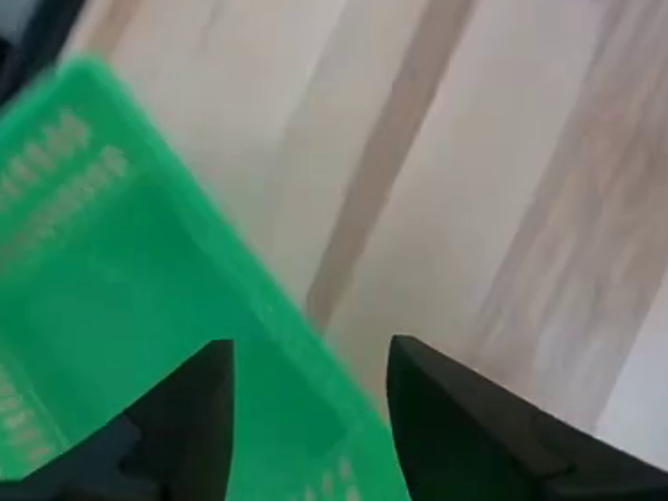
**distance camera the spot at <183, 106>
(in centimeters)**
22.1 centimeters.

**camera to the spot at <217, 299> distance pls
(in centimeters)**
20.4 centimeters.

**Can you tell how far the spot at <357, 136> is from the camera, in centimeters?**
21.7 centimeters.

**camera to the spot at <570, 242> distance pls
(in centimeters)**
20.8 centimeters.

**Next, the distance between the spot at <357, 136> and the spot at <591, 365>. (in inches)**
4.3 inches.

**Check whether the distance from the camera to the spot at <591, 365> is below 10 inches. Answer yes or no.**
Yes.

